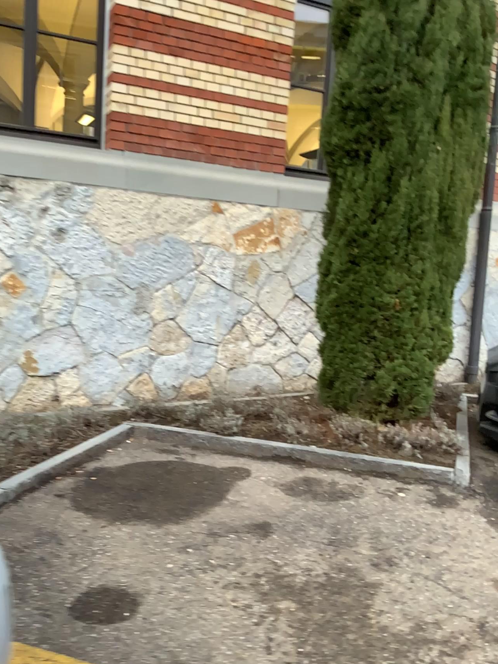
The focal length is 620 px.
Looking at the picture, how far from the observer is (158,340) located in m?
4.97

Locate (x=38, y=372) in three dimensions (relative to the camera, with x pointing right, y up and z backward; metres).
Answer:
(-1.57, -0.30, -4.60)

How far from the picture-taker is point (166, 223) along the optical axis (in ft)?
16.1

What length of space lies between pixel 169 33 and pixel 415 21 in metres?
1.99

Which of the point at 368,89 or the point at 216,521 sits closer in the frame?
the point at 216,521

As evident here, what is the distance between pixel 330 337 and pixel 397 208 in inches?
37.8

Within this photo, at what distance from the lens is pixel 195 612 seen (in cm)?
232

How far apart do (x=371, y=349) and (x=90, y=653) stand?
8.70 ft

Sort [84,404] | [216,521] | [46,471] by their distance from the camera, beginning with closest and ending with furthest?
[216,521], [46,471], [84,404]

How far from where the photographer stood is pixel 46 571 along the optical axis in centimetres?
254

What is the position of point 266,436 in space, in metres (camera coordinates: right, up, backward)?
(0.12, -0.75, -4.41)

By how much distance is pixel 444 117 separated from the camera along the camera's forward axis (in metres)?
3.96

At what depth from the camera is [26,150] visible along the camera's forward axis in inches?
175

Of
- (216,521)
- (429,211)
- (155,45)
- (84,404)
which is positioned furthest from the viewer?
(155,45)

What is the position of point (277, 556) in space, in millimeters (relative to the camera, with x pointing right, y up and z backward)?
(130, -1013, -2780)

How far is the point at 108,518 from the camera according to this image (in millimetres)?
3064

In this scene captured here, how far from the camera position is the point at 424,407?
4266 mm

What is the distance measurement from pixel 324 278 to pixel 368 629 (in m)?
2.46

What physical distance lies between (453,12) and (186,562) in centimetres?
359

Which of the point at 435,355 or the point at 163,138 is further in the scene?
the point at 163,138

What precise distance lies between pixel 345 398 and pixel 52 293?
7.46 ft

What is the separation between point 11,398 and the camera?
4396 millimetres
